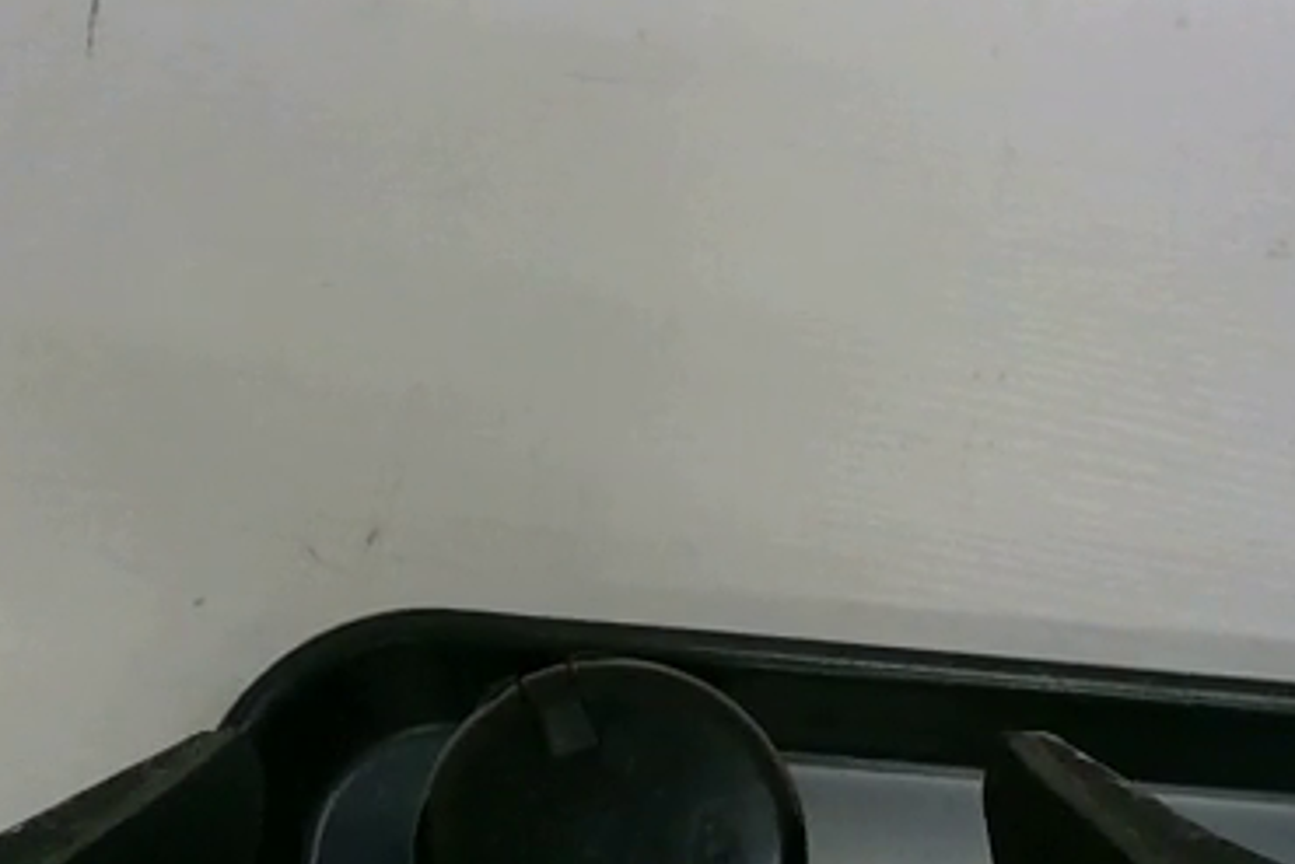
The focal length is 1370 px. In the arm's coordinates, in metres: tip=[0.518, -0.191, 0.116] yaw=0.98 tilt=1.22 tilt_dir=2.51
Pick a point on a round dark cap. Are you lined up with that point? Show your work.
Round dark cap: pixel (610, 848)
Where the gripper would land if lowered vertically: (615, 765)
Error right in the picture: about -0.001 m
Error up in the picture: about -0.010 m
Picture right, in the arm's axes = (cos(yaw), sin(yaw)) = (cos(0.98), sin(0.98)) = (0.557, 0.830)
Picture up, in the arm's axes = (-sin(yaw), cos(yaw)) = (-0.830, 0.557)
Move = error right * picture right + error up * picture up = -0.001 * (0.557, 0.830) + (-0.010) * (-0.830, 0.557) = (0.008, -0.006) m
New position = tip + move = (0.518, -0.191) + (0.008, -0.006) = (0.526, -0.197) m
Distance to move = sqrt(0.008^2 + (-0.006)^2) = 0.010 m
Lined up (within 0.02 m)? 0.010 < 0.02, so yes
